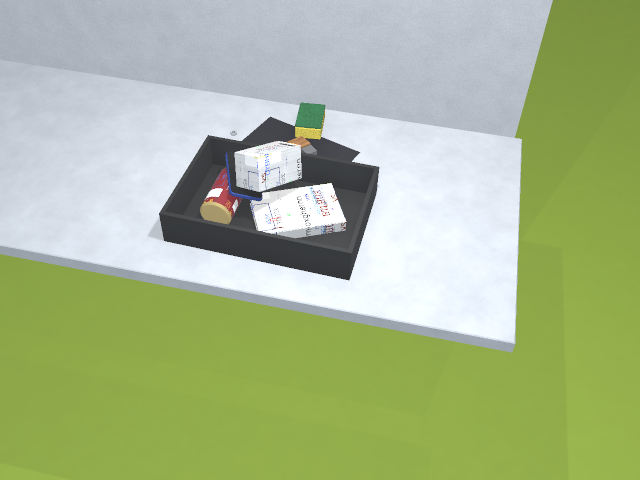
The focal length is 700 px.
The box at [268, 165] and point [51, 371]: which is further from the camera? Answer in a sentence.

It's point [51, 371].

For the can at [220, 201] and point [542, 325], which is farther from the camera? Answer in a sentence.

My answer is point [542, 325].

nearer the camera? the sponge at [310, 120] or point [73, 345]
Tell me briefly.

Going with the sponge at [310, 120].

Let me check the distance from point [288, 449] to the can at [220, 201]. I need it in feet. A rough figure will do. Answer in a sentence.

My estimate is 3 feet.

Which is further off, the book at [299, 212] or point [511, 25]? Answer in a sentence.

Point [511, 25] is the more distant one.

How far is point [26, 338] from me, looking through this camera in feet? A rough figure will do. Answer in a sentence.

The depth is 8 feet.

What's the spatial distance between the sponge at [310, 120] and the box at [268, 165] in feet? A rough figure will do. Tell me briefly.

Roughly 1 foot.

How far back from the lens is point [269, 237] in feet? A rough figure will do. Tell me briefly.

4 feet or so.

